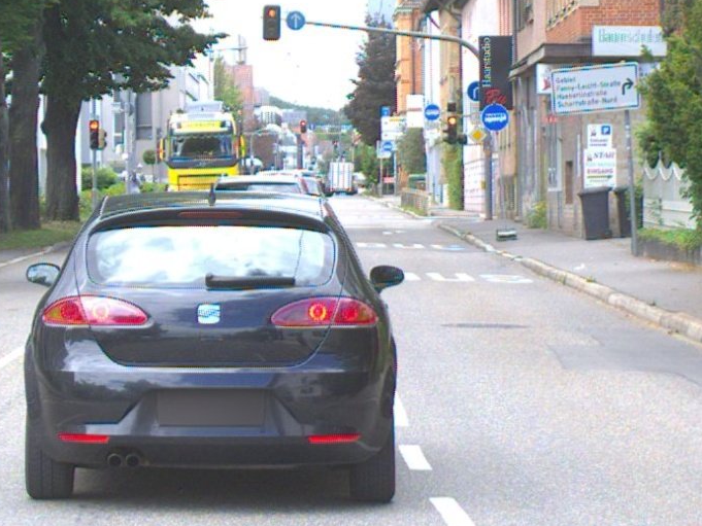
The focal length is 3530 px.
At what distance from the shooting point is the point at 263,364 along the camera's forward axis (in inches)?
605

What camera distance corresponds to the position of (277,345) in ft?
50.7

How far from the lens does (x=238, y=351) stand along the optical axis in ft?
50.5

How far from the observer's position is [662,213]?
60613mm

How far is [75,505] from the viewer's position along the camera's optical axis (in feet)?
52.0

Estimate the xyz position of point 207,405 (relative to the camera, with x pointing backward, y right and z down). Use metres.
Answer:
(-15.33, -0.62, 0.61)

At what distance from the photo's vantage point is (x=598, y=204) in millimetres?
77099

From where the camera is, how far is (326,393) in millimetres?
15393

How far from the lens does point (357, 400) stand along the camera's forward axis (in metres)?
15.4

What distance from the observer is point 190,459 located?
50.5 ft
